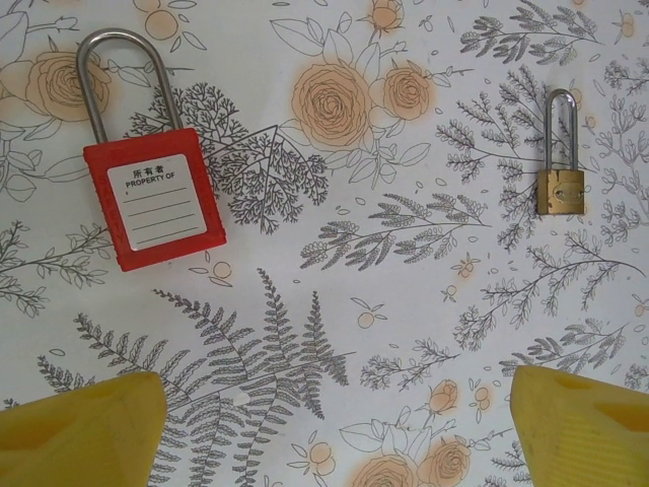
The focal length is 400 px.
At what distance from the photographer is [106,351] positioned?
0.507 ft

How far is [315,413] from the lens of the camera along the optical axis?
187 millimetres

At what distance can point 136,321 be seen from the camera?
158mm

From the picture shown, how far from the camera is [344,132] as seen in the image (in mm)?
187

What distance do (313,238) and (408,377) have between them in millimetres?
89

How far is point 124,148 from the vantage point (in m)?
0.137

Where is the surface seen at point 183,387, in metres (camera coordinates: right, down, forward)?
(-0.061, 0.060, 0.165)

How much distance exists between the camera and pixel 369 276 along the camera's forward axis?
0.638 feet

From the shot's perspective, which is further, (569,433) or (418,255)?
(418,255)

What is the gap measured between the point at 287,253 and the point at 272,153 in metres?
0.045

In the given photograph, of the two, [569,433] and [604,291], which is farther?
[604,291]

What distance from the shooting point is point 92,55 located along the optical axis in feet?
0.491

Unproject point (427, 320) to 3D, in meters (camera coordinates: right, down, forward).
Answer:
(0.052, 0.040, 0.207)

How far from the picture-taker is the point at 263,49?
0.565 ft

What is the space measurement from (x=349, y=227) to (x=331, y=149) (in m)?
0.038

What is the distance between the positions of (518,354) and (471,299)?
50 millimetres
